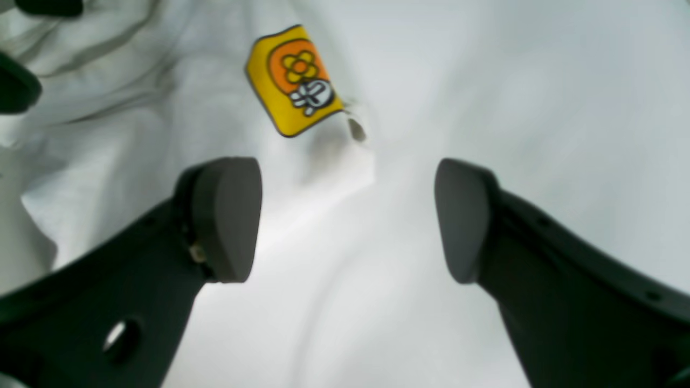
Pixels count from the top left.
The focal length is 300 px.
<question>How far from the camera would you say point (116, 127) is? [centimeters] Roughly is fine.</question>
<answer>19 cm</answer>
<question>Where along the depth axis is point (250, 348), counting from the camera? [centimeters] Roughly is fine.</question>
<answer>22 cm</answer>
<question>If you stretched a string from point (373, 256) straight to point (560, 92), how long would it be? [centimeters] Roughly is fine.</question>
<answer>20 cm</answer>
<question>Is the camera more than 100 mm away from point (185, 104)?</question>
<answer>yes</answer>
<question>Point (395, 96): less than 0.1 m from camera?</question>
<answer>no</answer>
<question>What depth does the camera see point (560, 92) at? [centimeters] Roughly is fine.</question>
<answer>24 cm</answer>
